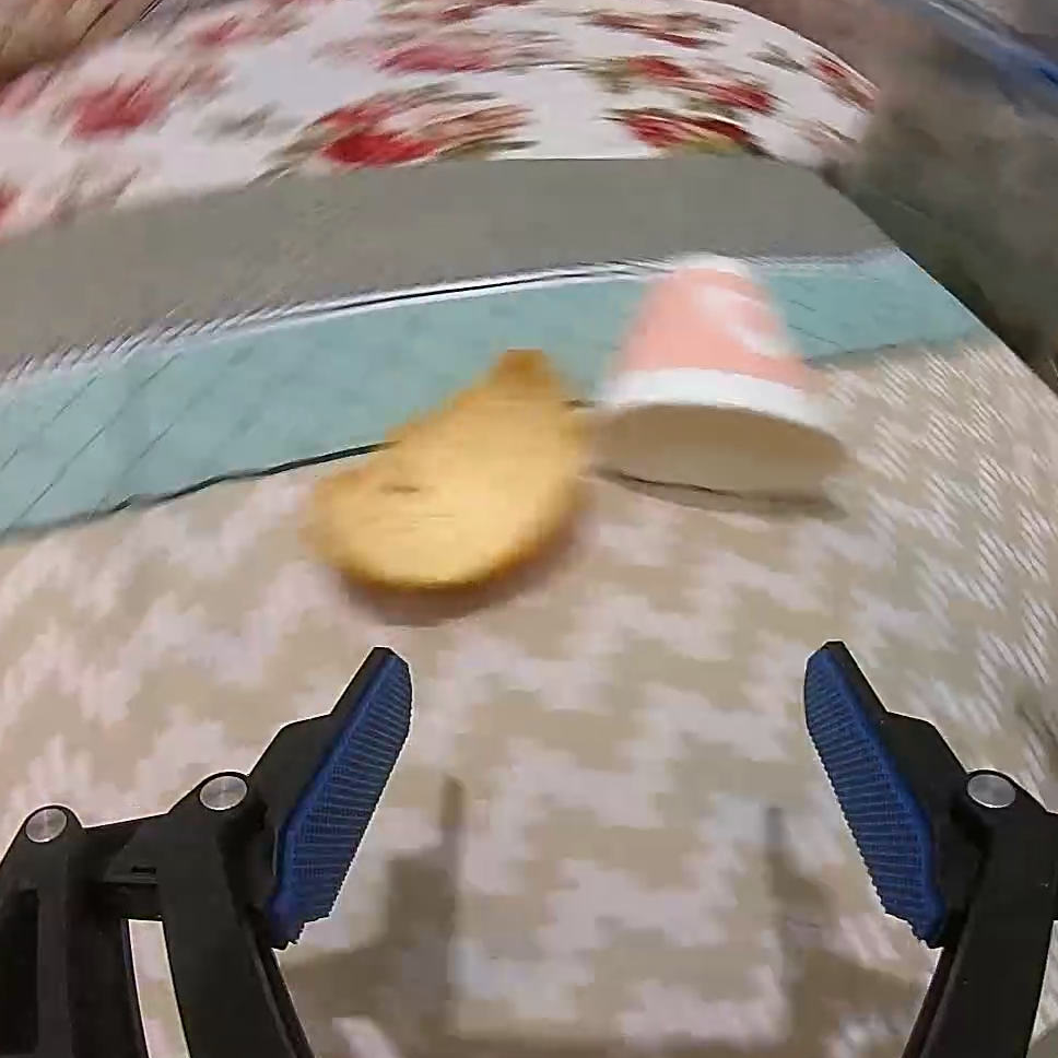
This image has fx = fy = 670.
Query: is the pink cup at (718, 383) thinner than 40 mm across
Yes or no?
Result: no
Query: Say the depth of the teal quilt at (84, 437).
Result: about 185 mm
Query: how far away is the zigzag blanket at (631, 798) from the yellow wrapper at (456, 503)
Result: about 95 mm
